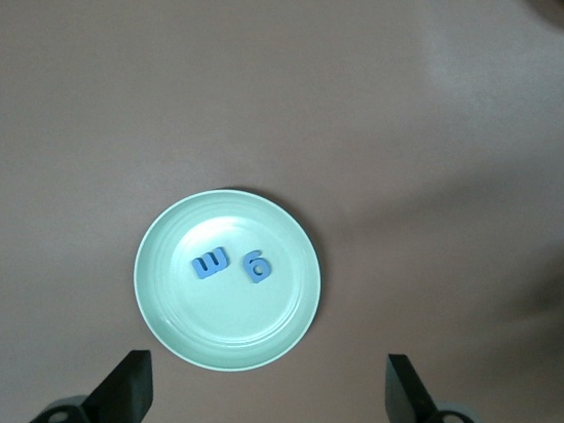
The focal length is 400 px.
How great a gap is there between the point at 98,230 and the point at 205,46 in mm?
234

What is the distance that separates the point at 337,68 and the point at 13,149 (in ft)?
1.198

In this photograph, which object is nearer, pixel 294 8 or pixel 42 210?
pixel 294 8

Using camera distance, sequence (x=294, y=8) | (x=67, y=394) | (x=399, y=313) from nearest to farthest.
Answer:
(x=294, y=8)
(x=399, y=313)
(x=67, y=394)

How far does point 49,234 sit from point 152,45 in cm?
24.0

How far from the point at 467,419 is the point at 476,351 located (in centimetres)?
39.5

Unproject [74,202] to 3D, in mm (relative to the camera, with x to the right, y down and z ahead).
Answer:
(-232, -10, 451)

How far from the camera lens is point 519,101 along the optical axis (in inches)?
16.17

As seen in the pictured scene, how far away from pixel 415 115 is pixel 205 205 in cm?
24.2

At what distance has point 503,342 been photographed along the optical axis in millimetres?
438

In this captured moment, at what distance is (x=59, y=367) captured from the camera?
1.550ft

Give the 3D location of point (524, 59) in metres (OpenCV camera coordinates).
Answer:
(0.252, -0.158, 0.406)

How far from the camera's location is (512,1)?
0.401m

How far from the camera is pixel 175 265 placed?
0.444 meters

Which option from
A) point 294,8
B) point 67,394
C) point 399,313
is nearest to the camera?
point 294,8

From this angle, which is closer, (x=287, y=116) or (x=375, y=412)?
(x=287, y=116)

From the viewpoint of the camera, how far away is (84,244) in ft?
1.493

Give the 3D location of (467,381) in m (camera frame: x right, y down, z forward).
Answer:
(0.215, 0.197, 0.445)

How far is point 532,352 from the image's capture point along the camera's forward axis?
43.8 cm

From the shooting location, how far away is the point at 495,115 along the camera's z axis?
413mm

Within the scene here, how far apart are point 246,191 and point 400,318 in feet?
0.736

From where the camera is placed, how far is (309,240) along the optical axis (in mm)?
438

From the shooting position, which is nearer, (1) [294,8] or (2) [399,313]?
(1) [294,8]
